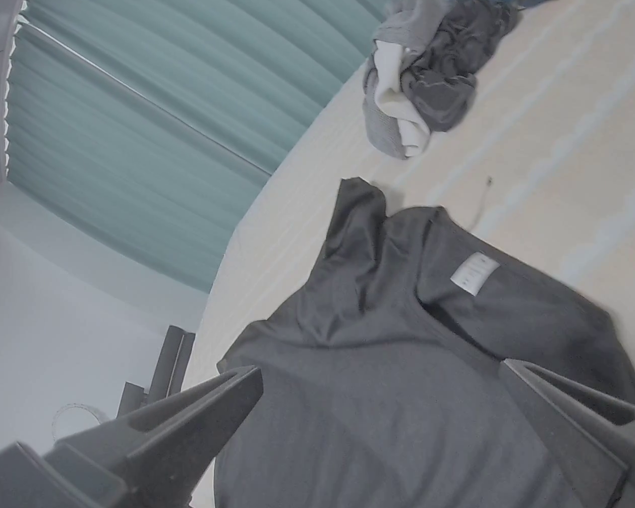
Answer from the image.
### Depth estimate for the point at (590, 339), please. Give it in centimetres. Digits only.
8.5

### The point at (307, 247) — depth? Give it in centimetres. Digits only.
50.1

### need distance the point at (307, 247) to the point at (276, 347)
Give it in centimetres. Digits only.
18.9

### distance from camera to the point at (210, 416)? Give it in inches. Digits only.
2.8

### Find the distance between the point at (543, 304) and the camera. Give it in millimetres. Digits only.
116

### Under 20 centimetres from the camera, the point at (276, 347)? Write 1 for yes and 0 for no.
0

